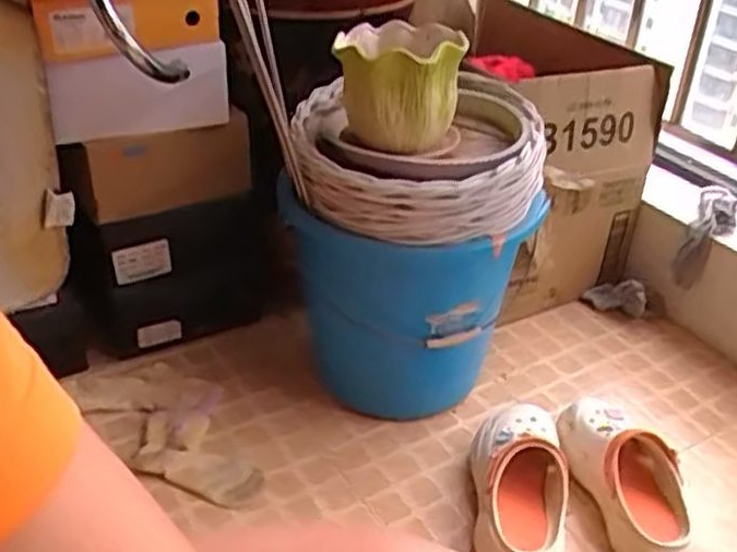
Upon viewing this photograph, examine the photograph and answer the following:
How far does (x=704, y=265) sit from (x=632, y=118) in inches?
10.70

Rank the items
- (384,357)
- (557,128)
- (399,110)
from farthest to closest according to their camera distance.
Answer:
(557,128) > (384,357) > (399,110)

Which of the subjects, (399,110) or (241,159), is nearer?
(399,110)

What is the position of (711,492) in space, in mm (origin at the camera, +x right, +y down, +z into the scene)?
(469, 297, 1092)

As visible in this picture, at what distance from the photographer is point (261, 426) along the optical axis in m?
1.178

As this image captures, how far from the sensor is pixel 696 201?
55.67 inches

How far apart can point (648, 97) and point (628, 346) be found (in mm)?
409

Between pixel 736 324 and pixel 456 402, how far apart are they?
0.482m

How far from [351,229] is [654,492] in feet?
1.740

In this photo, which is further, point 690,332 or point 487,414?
point 690,332

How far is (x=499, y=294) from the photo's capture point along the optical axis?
1107 millimetres

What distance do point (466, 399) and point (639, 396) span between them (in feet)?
0.933

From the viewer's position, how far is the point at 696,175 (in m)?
1.391

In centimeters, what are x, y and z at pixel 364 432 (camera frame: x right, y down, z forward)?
(-0.6, 22.3, 115.2)

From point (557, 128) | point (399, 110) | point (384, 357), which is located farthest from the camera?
point (557, 128)

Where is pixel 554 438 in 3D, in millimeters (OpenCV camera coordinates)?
(251, 219, 1086)

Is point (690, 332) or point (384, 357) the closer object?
point (384, 357)

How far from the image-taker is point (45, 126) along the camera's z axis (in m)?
0.992

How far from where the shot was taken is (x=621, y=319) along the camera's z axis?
138.2cm

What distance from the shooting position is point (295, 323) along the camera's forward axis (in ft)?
4.271

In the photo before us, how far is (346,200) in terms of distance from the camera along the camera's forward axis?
0.960 metres

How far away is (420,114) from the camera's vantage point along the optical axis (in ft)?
3.129

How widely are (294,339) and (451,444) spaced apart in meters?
0.299
